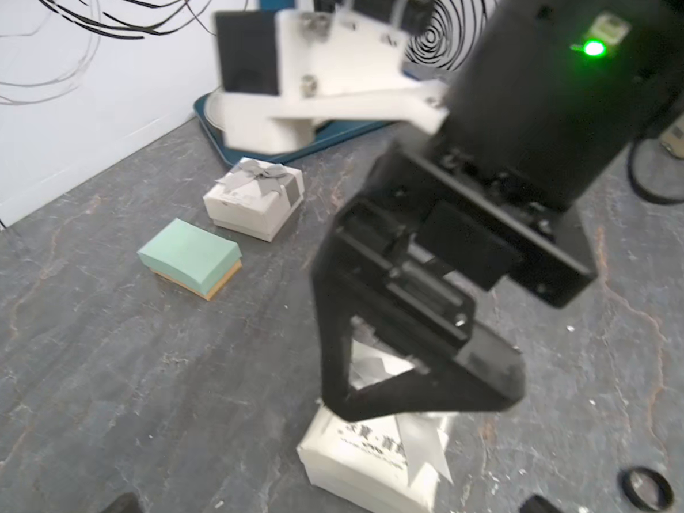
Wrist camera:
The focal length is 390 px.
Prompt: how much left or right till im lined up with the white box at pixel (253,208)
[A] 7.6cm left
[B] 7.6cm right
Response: A

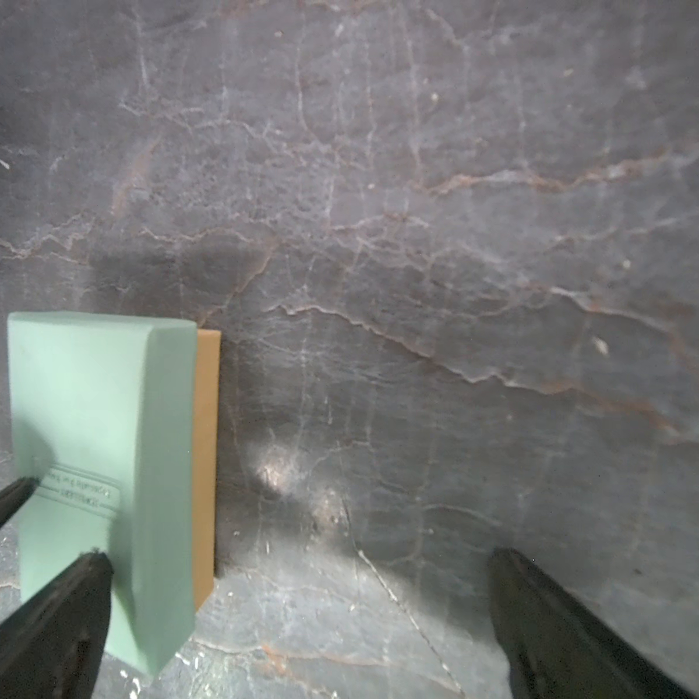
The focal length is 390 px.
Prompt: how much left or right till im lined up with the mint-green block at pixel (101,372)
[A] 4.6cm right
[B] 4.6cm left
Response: B

